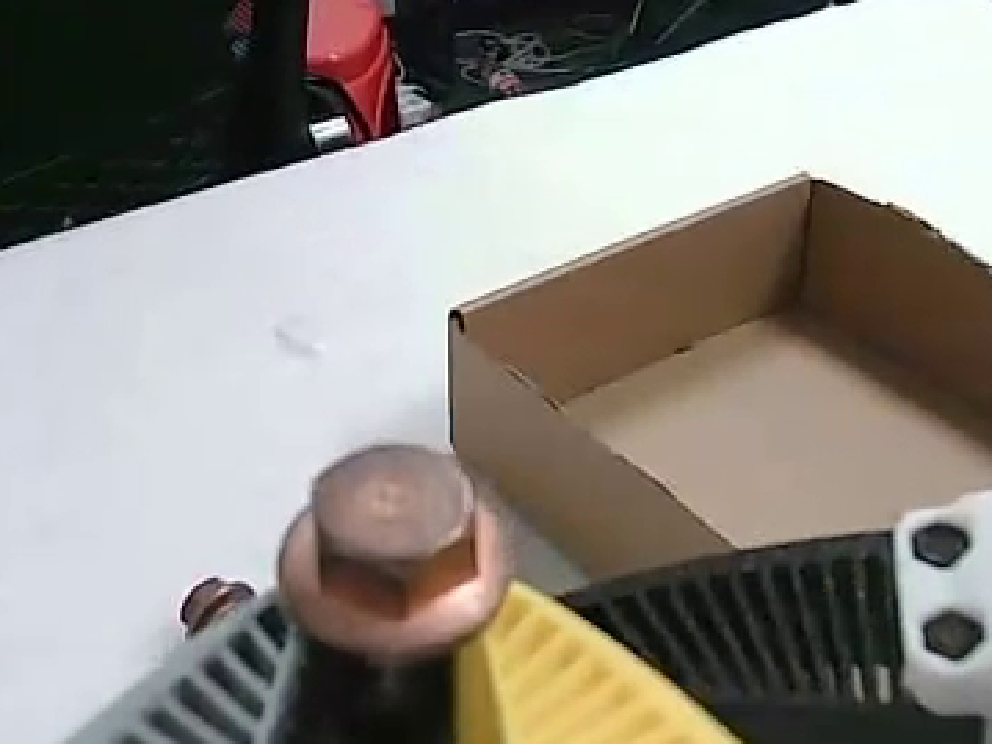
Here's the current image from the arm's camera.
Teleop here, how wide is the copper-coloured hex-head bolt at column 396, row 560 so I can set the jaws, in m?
around 0.02 m
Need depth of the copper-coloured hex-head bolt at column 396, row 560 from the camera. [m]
around 0.11 m
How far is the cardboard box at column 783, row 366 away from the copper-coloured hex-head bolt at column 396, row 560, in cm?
around 37 cm
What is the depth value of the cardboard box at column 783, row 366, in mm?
around 462 mm
